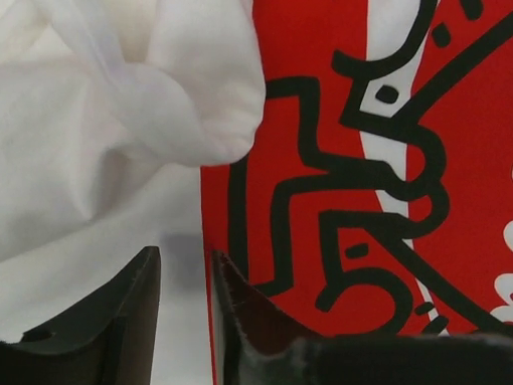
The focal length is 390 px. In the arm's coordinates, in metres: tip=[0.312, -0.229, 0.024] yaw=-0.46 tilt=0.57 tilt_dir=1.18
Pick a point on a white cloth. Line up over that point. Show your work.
White cloth: at (52, 114)
Spot straight below the gripper: (186, 242)
Offset right in the picture ≈ -0.042 m
Offset up in the picture ≈ 0.053 m
Picture right, in the arm's axes = (cos(yaw), sin(yaw)) = (cos(-0.46), sin(-0.46)) = (0.896, -0.444)
Picture up, in the arm's axes = (-sin(yaw), cos(yaw)) = (0.444, 0.896)
Move = offset right × picture right + offset up × picture up = -0.042 × (0.896, -0.444) + 0.053 × (0.444, 0.896) = (-0.014, 0.066) m
Goal = tip + move = (0.312, -0.229) + (-0.014, 0.066) = (0.298, -0.163) m
Length of the move = √((-0.014)² + 0.066²) = 0.067 m
Lined up before moving (within 0.02 m)? 0.067 ≥ 0.02, so no
